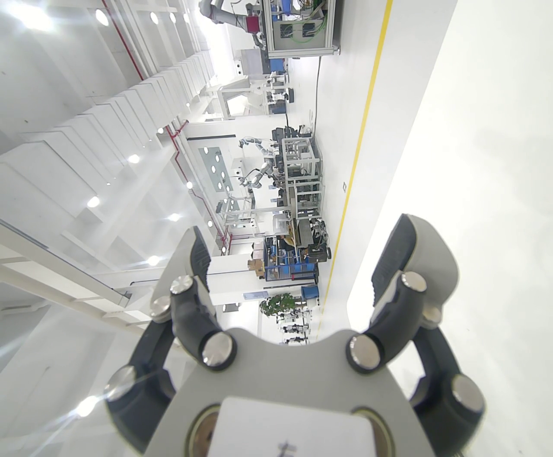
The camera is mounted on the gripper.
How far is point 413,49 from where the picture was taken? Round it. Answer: Around 1.2 metres
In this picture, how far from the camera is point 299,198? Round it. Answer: Around 4.5 metres
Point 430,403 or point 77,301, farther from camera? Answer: Point 77,301
